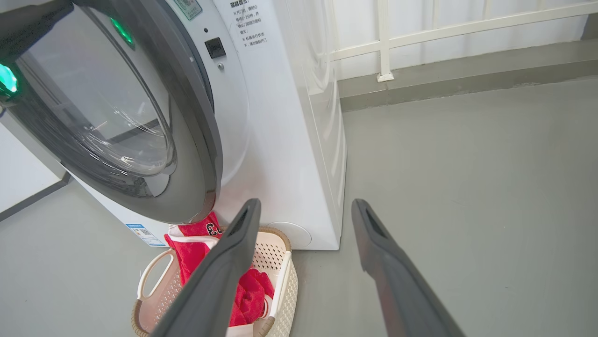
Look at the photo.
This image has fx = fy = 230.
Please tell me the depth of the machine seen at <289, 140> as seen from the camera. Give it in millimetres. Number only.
365
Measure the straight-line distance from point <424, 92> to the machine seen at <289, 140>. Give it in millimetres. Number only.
981
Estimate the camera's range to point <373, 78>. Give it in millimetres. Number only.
1218
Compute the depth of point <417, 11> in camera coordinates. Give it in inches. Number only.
39.9
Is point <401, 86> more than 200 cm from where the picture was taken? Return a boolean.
False
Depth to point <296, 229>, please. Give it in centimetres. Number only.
52.5
